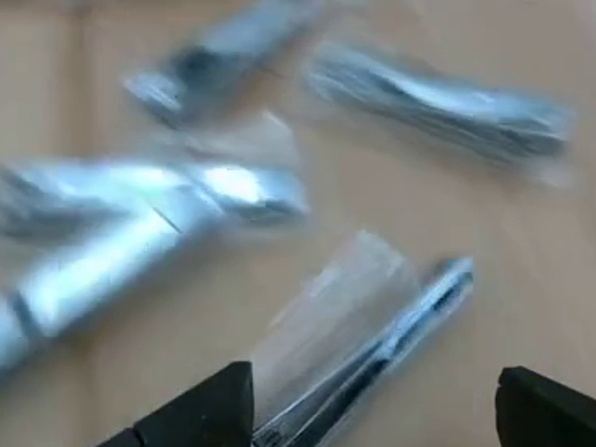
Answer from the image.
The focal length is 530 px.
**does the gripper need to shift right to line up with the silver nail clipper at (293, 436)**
Nope

